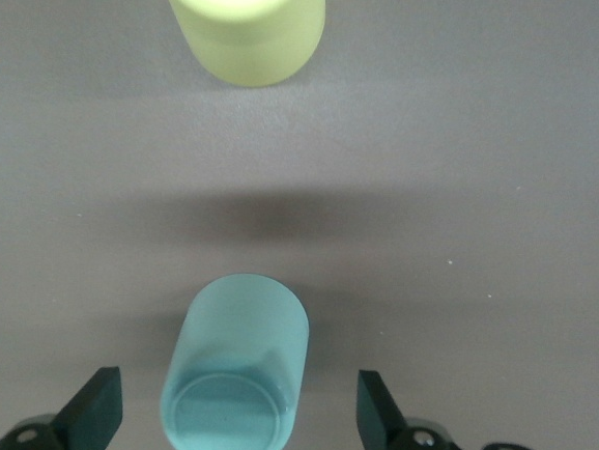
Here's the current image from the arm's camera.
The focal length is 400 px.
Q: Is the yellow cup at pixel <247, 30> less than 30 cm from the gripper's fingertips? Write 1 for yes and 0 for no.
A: 1
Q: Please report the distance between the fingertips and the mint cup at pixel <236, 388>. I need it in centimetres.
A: About 0.5 cm.
